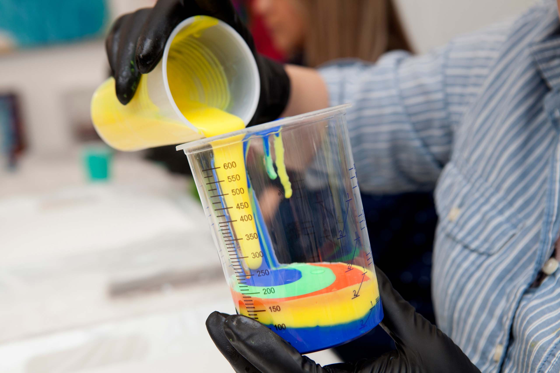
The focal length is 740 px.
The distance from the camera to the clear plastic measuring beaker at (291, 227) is three hundred seventy millimetres.
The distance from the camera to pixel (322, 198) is three hundred seventy millimetres.
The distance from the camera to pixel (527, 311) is four hundred twenty-seven millimetres.
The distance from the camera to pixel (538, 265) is four hundred thirty-eight millimetres.
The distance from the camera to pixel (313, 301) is three hundred sixty-three millimetres.
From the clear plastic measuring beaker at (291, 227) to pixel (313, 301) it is thirty-eight millimetres.
